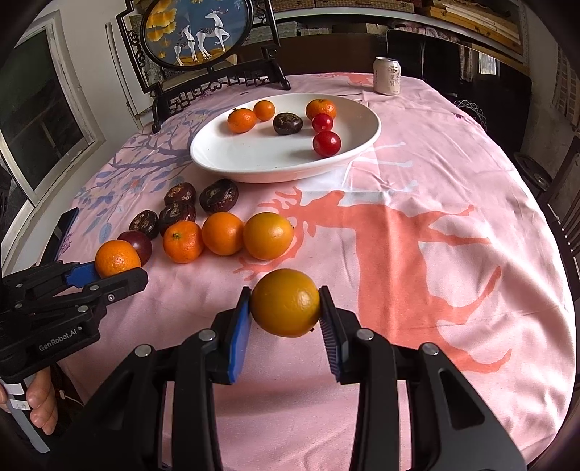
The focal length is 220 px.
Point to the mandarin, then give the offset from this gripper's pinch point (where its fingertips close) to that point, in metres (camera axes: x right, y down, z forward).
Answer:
(117, 258), offset (-0.125, -0.020, -0.001)

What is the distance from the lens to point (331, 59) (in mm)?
882

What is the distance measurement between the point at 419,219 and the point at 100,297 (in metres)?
0.252

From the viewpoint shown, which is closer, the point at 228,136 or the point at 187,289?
the point at 187,289

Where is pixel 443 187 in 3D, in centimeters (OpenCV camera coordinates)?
(16.6, -5.2, 19.1)

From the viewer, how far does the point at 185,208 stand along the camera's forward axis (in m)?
0.207

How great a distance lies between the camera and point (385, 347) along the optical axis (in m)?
0.067

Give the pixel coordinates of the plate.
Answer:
(254, 167)

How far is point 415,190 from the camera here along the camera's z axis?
7.69 inches

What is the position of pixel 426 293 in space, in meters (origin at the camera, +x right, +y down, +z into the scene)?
(0.100, 0.041, 0.134)

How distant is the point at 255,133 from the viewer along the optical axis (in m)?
0.310

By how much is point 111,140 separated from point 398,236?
5.164 ft

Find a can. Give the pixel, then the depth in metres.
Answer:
[388,76], 0.358 metres

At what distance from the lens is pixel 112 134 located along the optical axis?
97.9 cm

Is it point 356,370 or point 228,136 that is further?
point 228,136

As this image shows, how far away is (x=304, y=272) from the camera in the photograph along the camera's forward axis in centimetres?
16.4

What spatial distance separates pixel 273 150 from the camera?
0.884 feet

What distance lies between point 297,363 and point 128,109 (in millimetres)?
1681

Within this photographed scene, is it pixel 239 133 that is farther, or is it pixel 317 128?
pixel 239 133

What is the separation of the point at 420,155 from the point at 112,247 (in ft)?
1.093
